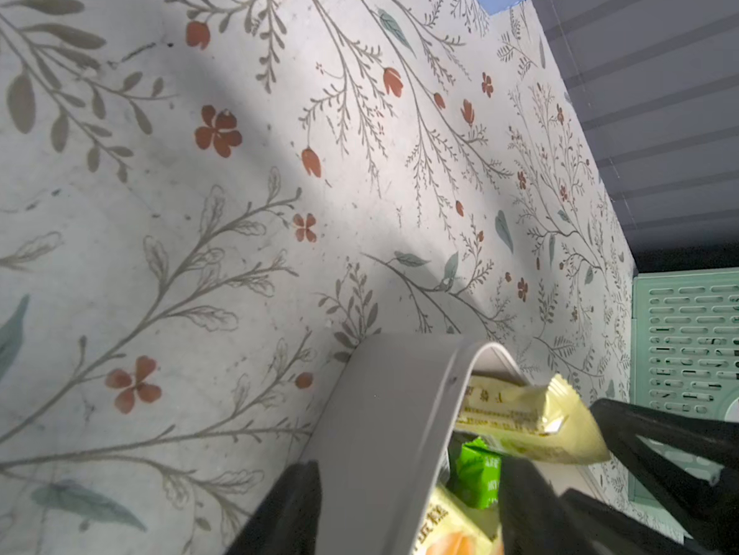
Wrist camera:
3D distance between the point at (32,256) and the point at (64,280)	1 cm
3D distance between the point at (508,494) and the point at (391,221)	14 cm
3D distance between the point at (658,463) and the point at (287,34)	23 cm
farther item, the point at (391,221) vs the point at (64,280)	the point at (391,221)
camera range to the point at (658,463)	17 cm
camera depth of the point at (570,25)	39 cm
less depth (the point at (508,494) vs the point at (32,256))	the point at (508,494)
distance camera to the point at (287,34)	17 cm
